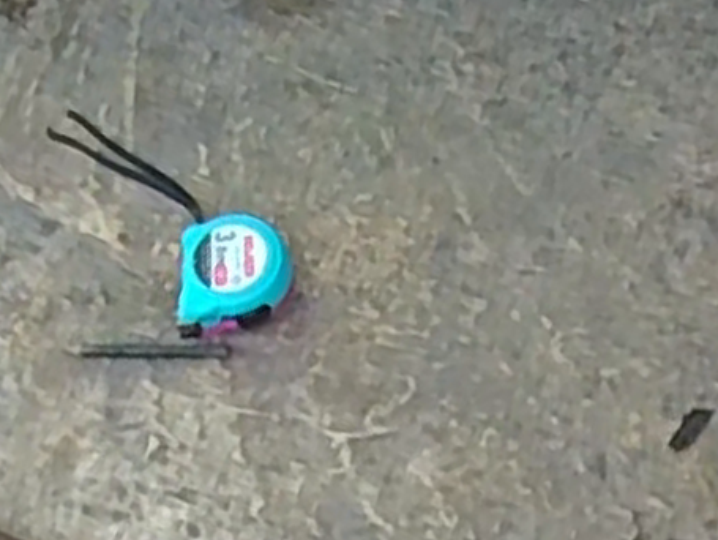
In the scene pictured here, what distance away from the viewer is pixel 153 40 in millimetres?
727

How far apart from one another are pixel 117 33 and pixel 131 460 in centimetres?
27.1

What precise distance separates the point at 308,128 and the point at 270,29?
7.6cm

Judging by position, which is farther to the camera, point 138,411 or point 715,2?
point 715,2

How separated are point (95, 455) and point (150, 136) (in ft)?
0.623

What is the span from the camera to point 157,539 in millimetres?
586

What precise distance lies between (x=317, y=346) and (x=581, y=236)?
15.5 centimetres

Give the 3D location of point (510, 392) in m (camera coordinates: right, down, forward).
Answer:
(0.076, 0.062, 0.623)

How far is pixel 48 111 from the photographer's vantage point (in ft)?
2.297

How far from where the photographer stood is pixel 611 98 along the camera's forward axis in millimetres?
700

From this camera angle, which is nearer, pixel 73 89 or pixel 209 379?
pixel 209 379

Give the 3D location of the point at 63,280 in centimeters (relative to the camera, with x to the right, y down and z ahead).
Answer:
(-16.1, 0.6, 65.4)

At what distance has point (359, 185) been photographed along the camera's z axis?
0.679 metres

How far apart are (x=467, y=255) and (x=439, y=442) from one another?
106mm

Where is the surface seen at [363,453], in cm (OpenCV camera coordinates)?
(0.2, 9.1, 60.6)

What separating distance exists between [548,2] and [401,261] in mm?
201

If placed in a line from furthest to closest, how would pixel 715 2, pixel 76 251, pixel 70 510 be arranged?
pixel 715 2 → pixel 76 251 → pixel 70 510

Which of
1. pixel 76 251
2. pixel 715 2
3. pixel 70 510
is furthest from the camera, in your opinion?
pixel 715 2

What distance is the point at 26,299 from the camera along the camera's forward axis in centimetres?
64.6

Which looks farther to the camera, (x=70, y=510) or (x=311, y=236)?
(x=311, y=236)

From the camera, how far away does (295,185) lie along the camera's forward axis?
2.233 feet

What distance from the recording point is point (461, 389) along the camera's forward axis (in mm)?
623

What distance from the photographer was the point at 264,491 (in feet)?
1.962
